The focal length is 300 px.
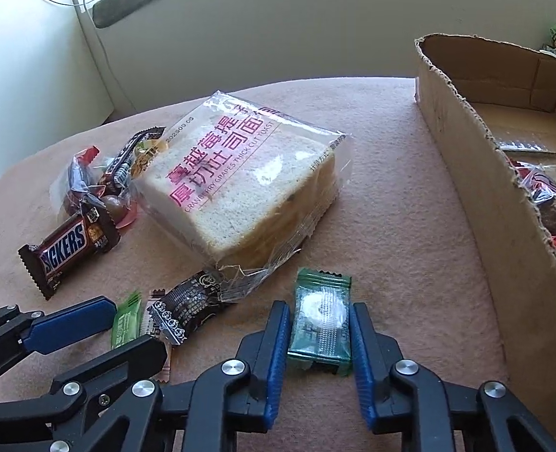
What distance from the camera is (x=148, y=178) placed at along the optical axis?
0.157 m

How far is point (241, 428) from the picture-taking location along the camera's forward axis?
65 millimetres

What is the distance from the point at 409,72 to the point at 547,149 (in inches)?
21.47

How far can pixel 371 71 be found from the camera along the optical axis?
0.600 meters

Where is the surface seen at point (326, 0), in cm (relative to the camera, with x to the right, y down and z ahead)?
(8.4, -47.3, 48.0)

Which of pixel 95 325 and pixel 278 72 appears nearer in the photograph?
pixel 95 325

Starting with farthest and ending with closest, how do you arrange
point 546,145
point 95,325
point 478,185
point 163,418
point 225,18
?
1. point 225,18
2. point 546,145
3. point 95,325
4. point 478,185
5. point 163,418

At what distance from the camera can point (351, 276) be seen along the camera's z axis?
0.129 metres

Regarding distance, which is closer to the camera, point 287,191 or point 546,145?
point 287,191

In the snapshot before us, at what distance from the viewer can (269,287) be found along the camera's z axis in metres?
0.135

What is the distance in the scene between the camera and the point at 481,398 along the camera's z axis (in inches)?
2.10

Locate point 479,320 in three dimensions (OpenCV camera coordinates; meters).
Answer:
(0.086, 0.041, 0.101)

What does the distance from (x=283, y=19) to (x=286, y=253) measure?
0.598 m

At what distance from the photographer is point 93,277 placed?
163mm

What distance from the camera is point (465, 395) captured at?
0.060 meters

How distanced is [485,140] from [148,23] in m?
0.731

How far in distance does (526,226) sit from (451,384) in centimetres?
5.3
